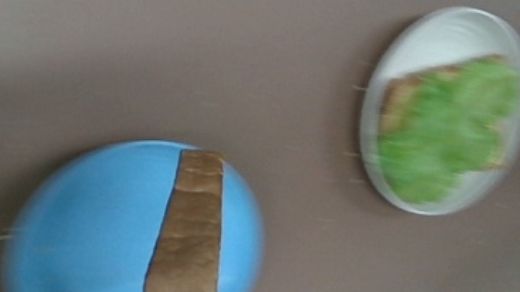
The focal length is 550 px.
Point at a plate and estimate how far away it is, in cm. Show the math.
Location: (461, 33)
Endpoints: (420, 213), (471, 9)
Size in the image = √((471 − 420)² + (213 − 9)²) = 210 px
True size ≈ 20.1 cm
Distance = focal length × true size / size in the image = 550 × 20.1 / 210 = 52.6 cm
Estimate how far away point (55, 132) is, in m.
0.404
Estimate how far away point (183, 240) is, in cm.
14.6
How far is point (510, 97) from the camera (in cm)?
56.2
